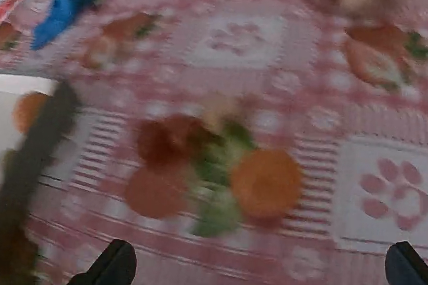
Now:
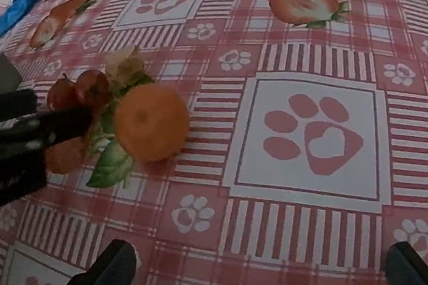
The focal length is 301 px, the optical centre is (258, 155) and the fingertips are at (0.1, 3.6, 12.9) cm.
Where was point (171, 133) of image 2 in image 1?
[293, 198]
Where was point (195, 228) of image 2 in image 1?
[308, 276]
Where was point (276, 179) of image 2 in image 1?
[372, 235]
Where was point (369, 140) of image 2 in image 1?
out of view
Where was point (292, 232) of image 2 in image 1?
[384, 277]
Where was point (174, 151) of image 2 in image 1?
[289, 210]
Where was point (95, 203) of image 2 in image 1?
[202, 251]
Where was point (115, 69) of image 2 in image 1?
[214, 120]
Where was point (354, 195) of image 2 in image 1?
[427, 246]
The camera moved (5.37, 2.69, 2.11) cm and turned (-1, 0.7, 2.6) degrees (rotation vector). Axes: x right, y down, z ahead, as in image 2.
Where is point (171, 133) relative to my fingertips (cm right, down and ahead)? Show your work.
Match in image 1: (293, 198)
Lens distortion: small
Without the rotation = (293, 198) rotated by (1, -0.7, -2.6) degrees = (291, 191)
Parallax in x = 291 - 171 = 120 px
Pixels from centre = 291 - 258 = 33 px
Depth = (focal length * move right - pixels from centre * move ahead) / parallax = (301 * 5.37 - 33 * 2.11) / 120 = (1616.37 - 69.63) / 120 = 1546.74 / 120 = 12.9 cm
Right of the camera: about -3.9 cm
Down from the camera: about -1.0 cm
Offset = (right, down, depth) - fingertips = (-3.9, -1.0, 12.9) - (0.1, 3.6, 12.9) = (-4.0, -4.6, 0.0) cm
Is that point where the fingertips would close? no
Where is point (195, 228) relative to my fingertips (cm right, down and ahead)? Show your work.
Match in image 1: (308, 276)
Lens distortion: large, but it mostly cancels out here
Without the rotation = (308, 276) rotated by (1, -0.7, -2.6) degrees = (309, 267)
Parallax in x = 309 - 195 = 114 px
Pixels from centre = 309 - 258 = 51 px
Depth = (focal length * move right - pixels from centre * move ahead) / parallax = (301 * 5.37 - 51 * 2.11) / 114 = (1616.37 - 107.61) / 114 = 1508.76 / 114 = 13.2 cm
Right of the camera: about -2.9 cm
Down from the camera: about 3.3 cm
Offset = (right, down, depth) - fingertips = (-2.9, 3.3, 13.2) - (0.1, 3.6, 12.9) = (-3.0, -0.3, 0.3) cm
Is that point where the fingertips would close? maybe
